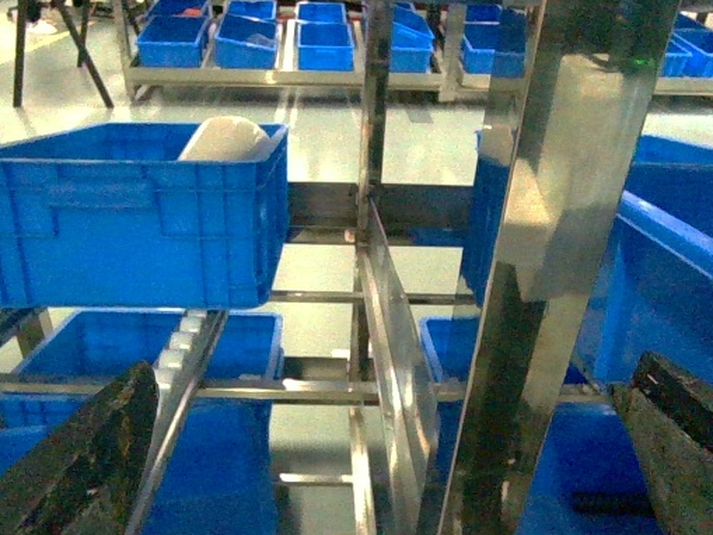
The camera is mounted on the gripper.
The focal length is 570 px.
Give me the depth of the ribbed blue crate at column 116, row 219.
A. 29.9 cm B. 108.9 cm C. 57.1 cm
C
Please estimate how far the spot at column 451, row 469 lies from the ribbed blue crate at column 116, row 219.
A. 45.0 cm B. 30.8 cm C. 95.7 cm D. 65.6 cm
A
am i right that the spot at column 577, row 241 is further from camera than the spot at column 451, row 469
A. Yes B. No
B
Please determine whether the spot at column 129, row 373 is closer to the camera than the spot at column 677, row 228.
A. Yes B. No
A
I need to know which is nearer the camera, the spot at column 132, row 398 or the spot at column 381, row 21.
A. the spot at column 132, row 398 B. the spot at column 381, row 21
A
